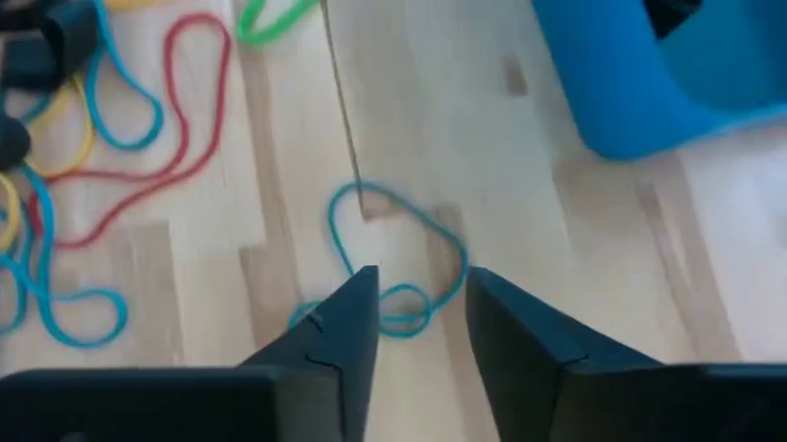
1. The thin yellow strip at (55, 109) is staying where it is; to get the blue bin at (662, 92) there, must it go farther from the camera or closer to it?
farther
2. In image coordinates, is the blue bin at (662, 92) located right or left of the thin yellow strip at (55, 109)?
right
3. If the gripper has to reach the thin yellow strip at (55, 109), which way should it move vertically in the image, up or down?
up
